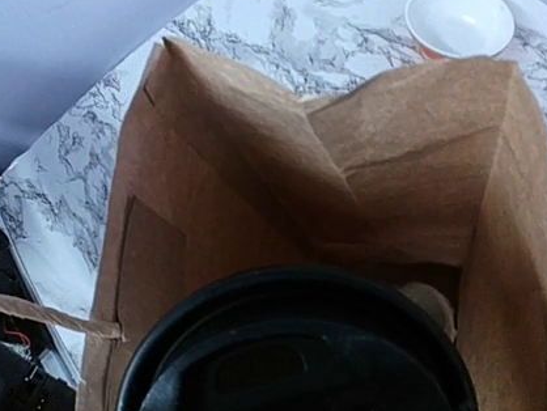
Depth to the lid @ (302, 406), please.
8.0 cm, roughly.
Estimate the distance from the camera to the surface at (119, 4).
Depth: 56.8 cm.
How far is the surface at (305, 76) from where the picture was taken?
49.6 cm.
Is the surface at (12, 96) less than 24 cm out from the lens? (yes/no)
No.
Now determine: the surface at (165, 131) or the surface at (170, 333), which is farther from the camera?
The surface at (165, 131) is further.
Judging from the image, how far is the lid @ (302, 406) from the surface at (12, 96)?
Close to 62.6 cm.
